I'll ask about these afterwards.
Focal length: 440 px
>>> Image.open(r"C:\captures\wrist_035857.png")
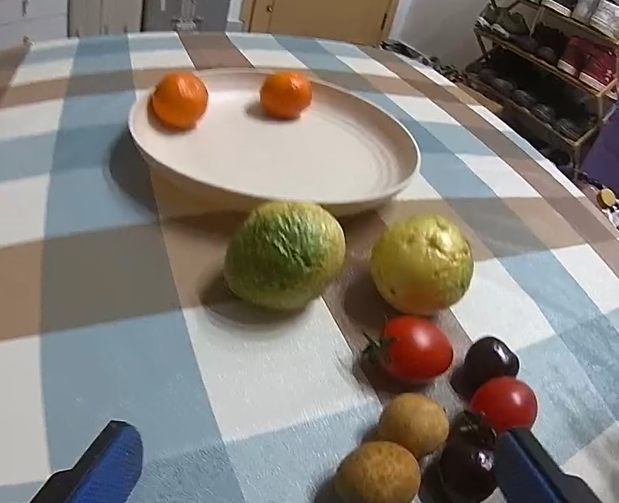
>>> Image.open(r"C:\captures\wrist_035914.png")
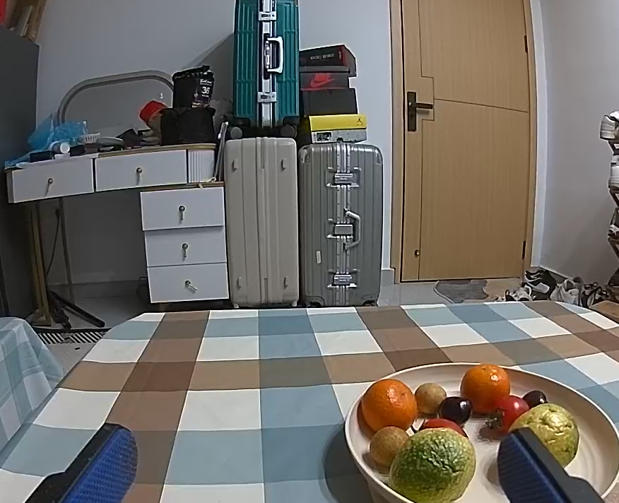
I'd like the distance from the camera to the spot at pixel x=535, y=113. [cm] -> 272.2
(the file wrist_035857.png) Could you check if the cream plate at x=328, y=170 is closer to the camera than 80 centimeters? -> Yes
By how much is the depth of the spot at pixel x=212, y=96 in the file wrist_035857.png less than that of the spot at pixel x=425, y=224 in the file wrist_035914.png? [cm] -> 239.2
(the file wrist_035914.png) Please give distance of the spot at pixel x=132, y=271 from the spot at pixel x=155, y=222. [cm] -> 64.0
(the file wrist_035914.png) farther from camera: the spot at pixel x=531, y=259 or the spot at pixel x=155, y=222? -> spot at pixel x=531, y=259
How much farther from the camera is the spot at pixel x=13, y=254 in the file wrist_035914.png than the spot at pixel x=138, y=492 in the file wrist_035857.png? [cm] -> 150.5
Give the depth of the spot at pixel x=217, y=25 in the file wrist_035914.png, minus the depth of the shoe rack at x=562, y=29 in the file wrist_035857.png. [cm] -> 59.9
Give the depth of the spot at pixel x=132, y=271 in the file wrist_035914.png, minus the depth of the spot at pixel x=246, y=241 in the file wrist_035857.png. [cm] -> 225.6
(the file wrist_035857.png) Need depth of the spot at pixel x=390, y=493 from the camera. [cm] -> 13.5
